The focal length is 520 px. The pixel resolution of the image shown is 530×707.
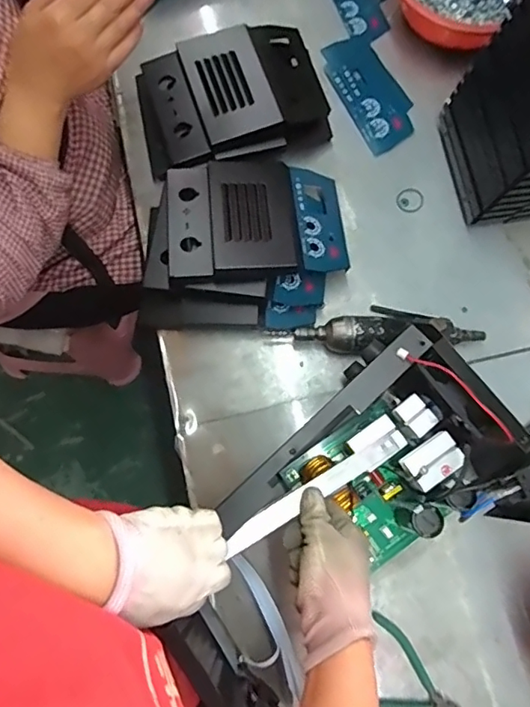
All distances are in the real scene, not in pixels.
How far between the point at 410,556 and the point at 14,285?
52.0 cm

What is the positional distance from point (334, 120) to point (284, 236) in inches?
8.16

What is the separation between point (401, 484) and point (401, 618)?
0.497 feet

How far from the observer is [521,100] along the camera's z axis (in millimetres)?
504

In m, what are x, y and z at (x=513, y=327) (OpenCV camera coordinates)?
(0.293, -0.031, 0.614)

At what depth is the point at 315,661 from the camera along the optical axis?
36.4 centimetres

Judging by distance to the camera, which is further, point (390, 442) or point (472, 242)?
point (472, 242)

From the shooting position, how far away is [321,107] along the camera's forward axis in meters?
0.64

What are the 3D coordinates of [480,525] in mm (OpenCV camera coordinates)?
(229, 183, 560)

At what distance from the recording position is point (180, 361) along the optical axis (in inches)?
24.06

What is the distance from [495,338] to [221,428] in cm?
33.8

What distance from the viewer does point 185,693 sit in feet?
1.42

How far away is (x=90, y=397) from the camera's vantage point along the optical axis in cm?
138.9

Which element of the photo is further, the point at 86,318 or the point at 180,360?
the point at 86,318

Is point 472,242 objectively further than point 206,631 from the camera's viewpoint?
Yes

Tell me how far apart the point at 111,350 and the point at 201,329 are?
0.77m

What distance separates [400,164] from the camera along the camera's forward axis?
663mm

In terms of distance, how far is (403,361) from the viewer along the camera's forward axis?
446 millimetres

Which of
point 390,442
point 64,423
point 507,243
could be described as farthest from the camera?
point 64,423

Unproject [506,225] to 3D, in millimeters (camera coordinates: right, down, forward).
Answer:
(297, -158, 640)

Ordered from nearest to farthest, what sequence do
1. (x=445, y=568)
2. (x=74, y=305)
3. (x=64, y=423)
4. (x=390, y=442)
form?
1. (x=390, y=442)
2. (x=445, y=568)
3. (x=74, y=305)
4. (x=64, y=423)

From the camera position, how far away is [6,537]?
0.30m
